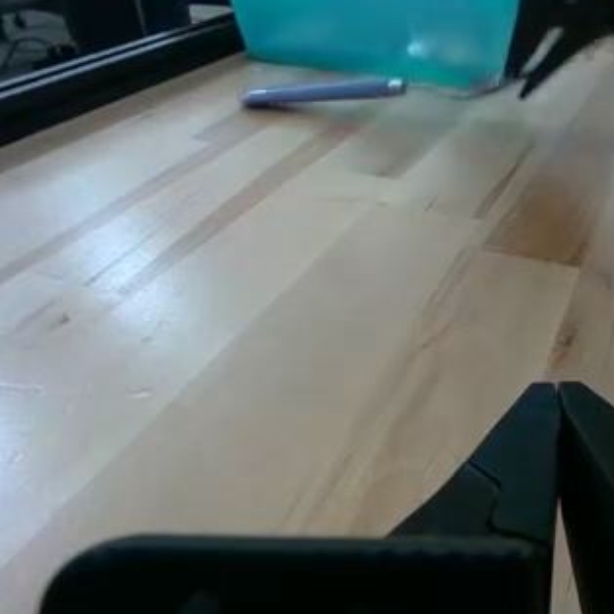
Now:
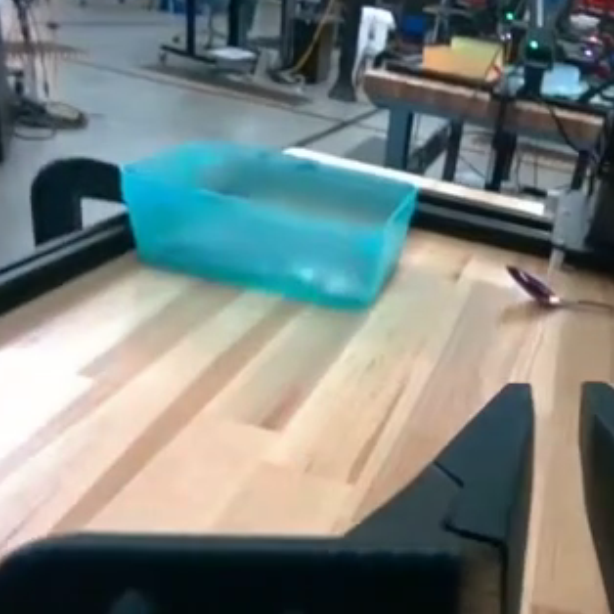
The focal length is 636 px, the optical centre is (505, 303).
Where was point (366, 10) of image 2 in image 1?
out of view
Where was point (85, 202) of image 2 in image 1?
[193, 8]
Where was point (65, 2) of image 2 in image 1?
out of view
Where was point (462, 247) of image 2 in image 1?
hidden
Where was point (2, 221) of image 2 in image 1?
hidden
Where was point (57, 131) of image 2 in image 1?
hidden
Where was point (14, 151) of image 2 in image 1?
hidden
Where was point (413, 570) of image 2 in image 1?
on the gripper
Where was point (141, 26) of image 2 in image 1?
out of view
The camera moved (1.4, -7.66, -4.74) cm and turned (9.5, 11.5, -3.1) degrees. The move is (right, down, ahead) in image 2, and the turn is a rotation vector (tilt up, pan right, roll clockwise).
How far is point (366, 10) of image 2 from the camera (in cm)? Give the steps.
In image 1: out of view, so can't triangulate
Estimated depth ≈ 473.1 cm
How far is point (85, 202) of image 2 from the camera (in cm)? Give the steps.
In image 1: (193, 8)
Lens distortion: small
Corrected for the turn = (193, 8) rotated by (-9.5, -11.5, 3.1) degrees = (59, 80)
Shift in y = 80 - 202 = -122 px
Pixels from centre = 80 - 303 = -223 px
Depth = (focal length * move down - pixels from centre * move ahead) / shift = (636 * (-7.66) - (-223) * (-4.74)) / (-122) = (-4871.76 - 1057.02) / (-122) = -5928.78 / (-122) = 48.6 cm
